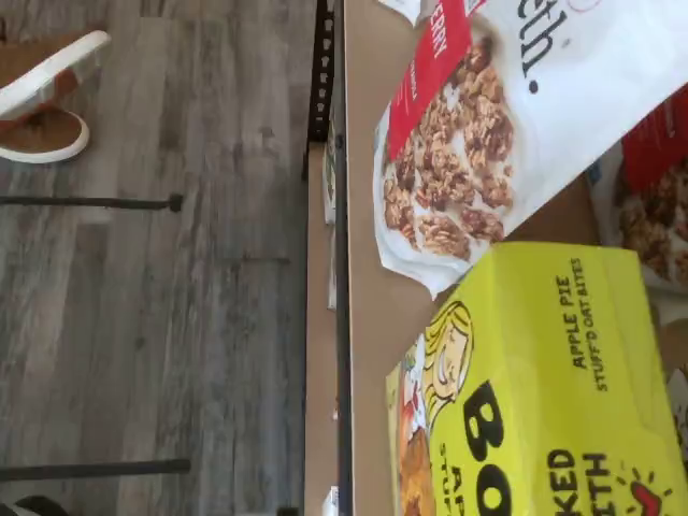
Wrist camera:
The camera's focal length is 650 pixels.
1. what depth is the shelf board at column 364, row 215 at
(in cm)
37.9 cm
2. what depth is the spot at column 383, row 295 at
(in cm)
35.7 cm
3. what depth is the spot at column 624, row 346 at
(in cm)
18.9 cm
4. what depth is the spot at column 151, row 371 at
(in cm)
105.4 cm
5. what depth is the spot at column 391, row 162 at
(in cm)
33.9 cm
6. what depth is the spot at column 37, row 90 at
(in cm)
107.8 cm
